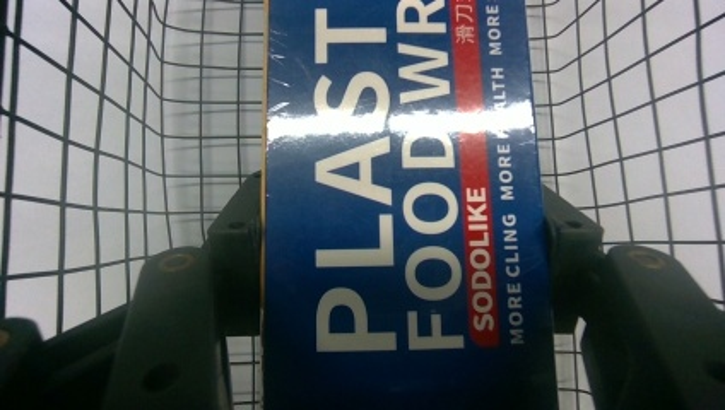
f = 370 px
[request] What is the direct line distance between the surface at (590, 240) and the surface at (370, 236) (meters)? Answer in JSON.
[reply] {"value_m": 0.036}
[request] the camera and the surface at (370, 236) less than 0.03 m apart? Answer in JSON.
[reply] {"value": false}
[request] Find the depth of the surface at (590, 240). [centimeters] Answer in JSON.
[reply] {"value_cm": 6.1}
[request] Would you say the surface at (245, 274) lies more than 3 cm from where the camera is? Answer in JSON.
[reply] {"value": true}
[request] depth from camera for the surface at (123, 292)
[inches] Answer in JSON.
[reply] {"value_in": 5.1}
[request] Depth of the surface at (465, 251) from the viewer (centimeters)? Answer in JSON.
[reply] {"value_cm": 6.1}
